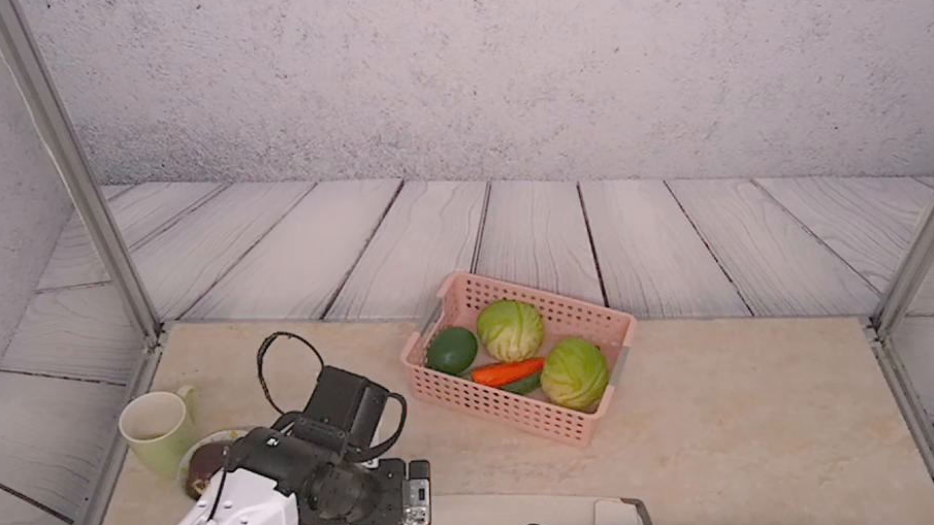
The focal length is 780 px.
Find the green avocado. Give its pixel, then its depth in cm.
(451, 349), 114.4 cm
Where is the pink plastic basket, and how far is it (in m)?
(463, 297), 1.221 m
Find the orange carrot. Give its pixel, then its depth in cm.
(494, 376), 112.9 cm
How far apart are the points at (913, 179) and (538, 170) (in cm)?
52.0
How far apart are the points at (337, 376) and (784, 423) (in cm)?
71.2
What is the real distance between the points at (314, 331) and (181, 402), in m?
0.285
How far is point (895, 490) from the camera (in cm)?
104.1
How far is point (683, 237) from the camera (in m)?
1.147
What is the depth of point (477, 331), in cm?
116.1
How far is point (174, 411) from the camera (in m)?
0.997
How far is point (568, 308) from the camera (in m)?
1.169
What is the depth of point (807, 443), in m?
1.086
